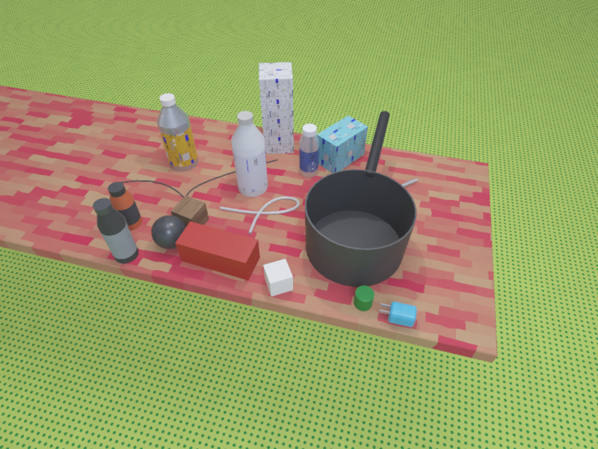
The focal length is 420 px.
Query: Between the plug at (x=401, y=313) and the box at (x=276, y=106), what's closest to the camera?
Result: the plug
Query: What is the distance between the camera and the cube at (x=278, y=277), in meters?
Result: 0.748 metres
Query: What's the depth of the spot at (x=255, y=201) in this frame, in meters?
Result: 0.931 metres
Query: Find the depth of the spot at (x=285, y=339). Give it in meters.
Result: 1.392 metres
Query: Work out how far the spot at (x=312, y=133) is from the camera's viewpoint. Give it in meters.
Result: 0.900 metres
